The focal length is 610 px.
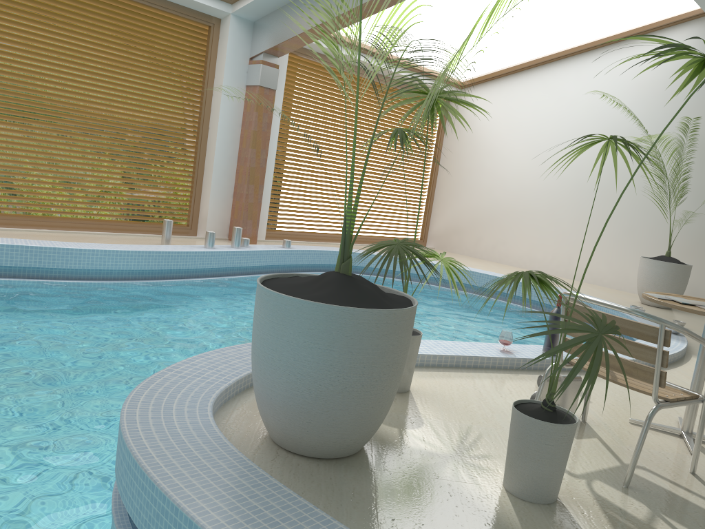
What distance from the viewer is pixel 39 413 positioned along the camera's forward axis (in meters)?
3.01

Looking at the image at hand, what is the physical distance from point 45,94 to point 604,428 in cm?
700

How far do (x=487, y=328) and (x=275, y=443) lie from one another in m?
4.52

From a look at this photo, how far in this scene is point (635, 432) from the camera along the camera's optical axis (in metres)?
3.23

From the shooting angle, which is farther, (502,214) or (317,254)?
(502,214)

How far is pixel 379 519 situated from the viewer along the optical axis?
6.66 feet

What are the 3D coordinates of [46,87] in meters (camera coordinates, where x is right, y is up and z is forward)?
(-3.61, 2.09, 7.19)

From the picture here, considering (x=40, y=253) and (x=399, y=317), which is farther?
(x=40, y=253)

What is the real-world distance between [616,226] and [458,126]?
373 cm

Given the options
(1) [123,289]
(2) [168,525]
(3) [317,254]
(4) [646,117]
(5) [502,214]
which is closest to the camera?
(2) [168,525]

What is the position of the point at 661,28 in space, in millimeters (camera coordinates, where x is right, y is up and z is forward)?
(4743, 3622, 9379)

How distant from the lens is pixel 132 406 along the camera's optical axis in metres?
2.44

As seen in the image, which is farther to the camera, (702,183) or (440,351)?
(702,183)

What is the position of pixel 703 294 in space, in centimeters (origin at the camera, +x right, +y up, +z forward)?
(517, -44, 898)

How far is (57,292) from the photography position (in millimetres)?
5433

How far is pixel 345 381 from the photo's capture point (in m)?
2.23

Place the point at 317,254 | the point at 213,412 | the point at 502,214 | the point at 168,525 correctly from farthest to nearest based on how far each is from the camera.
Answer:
the point at 502,214, the point at 317,254, the point at 213,412, the point at 168,525

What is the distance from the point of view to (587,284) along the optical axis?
32.7 feet

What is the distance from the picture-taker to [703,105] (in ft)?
29.5

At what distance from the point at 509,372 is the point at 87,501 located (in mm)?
2680

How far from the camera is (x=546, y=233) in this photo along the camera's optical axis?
1070 cm

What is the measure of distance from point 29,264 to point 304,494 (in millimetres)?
4625

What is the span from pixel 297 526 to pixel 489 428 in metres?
1.47
